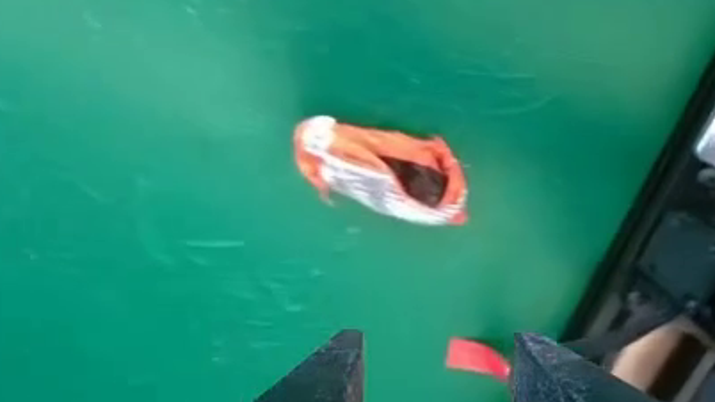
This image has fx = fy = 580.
Q: Picture the gripper moving 0.2 m forward the way it points: would its fingertips end up short of the small red scrap? Write 1 for yes and 0 for no.
A: 0
Q: Say the robot moves its gripper 0.2 m forward in the direction it's pointing. Would the fingertips end up past where they'd be level with the red-and-white candy? Write 1 for yes and 0 for no.
A: 1
Q: Judging by the image, which way, down or up, should the red-and-white candy go to reach the small red scrap?
A: down
Q: Give the horizontal direction the small red scrap has to move in to be centred in the image.
A: left
Q: Should the gripper move to the right or to the left in order to line up with the red-and-white candy?
A: left
